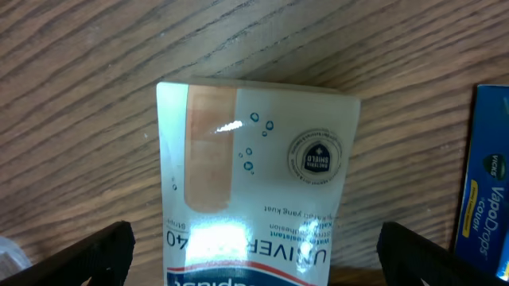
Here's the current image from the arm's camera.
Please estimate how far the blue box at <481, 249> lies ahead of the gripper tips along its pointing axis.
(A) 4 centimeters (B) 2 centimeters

(B) 2 centimeters

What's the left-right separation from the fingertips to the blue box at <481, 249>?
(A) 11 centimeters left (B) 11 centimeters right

(B) 11 centimeters right

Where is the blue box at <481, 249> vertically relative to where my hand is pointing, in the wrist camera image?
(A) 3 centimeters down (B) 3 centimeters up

(A) 3 centimeters down

